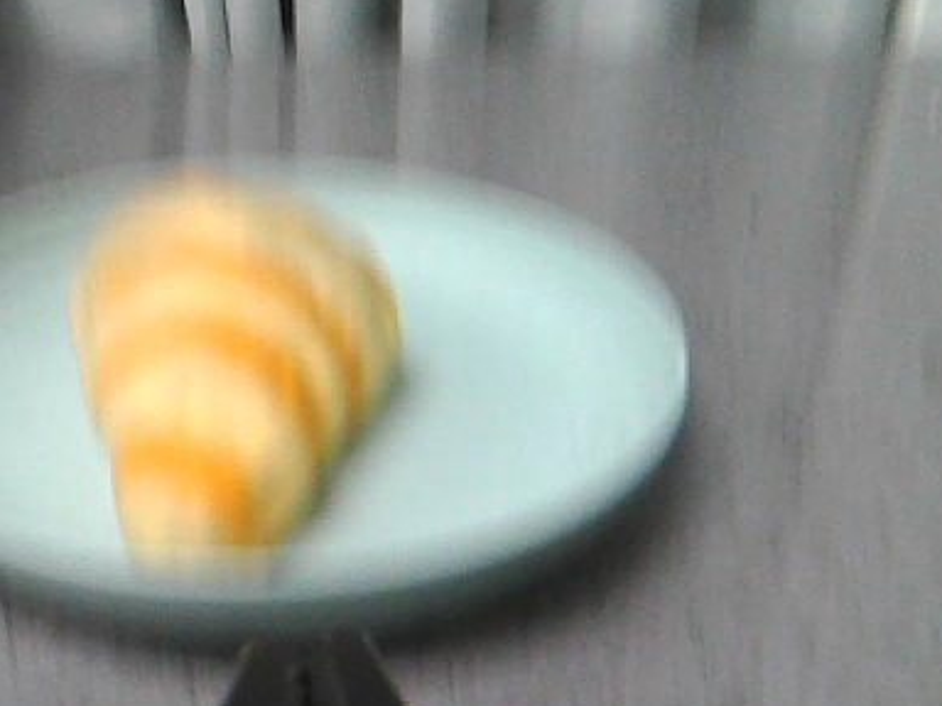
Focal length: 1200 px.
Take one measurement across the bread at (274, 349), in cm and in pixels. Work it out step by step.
Actual size ≈ 8.1 cm
Opposite edges: (88, 385), (398, 326)
Size in pixels = sqrt((398 - 88)^2 + (385 - 326)^2) = 316 px
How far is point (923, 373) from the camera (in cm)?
33.7
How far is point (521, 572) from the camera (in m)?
0.241
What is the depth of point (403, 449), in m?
0.298
